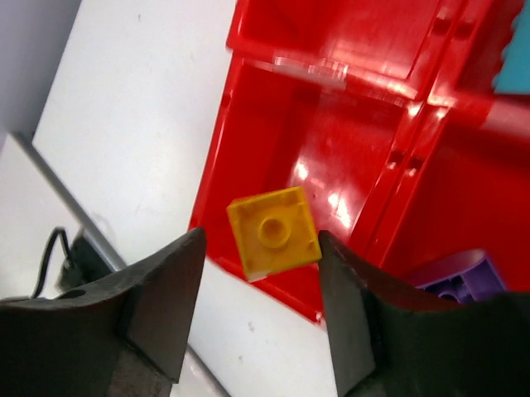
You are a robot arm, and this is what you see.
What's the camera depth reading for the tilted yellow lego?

13 centimetres

